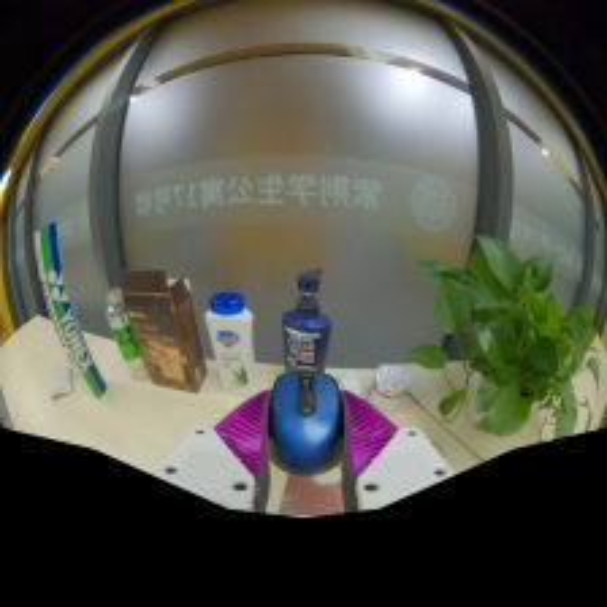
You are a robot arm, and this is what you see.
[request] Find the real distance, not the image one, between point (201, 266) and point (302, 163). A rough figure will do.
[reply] 328 millimeters
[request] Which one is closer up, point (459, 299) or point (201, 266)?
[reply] point (459, 299)
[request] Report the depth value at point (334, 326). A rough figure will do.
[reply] 580 millimeters
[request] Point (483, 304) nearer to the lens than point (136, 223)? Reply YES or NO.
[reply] YES
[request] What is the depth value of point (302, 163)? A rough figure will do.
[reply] 419 millimeters
